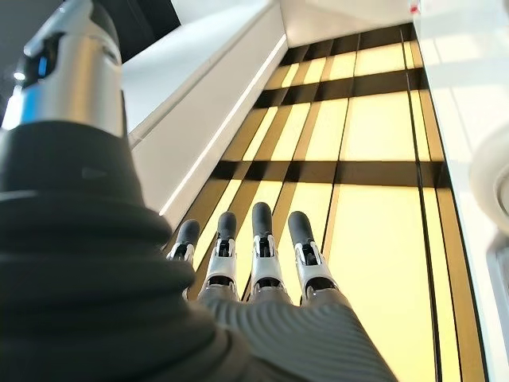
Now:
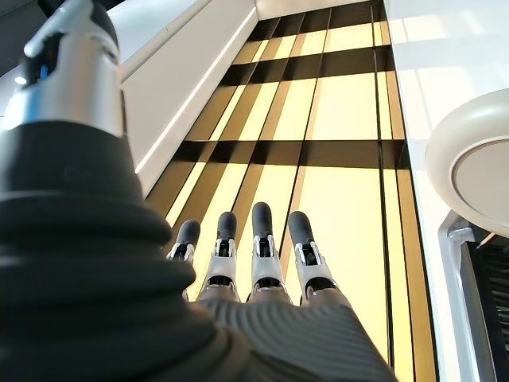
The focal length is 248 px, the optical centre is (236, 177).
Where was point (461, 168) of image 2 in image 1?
[507, 185]
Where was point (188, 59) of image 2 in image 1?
[226, 86]
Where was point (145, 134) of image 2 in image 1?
[188, 153]
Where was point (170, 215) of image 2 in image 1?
[207, 228]
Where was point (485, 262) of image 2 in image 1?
out of view
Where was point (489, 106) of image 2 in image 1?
out of view
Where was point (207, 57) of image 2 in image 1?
[242, 83]
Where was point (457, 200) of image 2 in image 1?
[505, 219]
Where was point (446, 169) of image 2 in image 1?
[491, 187]
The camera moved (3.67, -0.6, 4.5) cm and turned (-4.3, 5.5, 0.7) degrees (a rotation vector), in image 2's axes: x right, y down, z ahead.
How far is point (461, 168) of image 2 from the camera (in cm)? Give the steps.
In image 1: (507, 185)
Lens distortion: too large to triangulate
Depth ≈ 28.0 cm
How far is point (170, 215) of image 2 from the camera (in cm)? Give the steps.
In image 1: (207, 228)
Lens distortion: small
Without the rotation = (207, 228) rotated by (4.3, -5.5, -0.7) degrees = (184, 210)
Parallax in x = 184 - 170 = 14 px
Pixels from centre = 184 - 236 = -52 px
Depth = (focal length × move right - pixels from centre × move ahead) / parallax = (248 × 3.67 - (-52) × 4.5) / 14 = (910.16 - (-234)) / 14 = 1144.16 / 14 = 81.7 cm
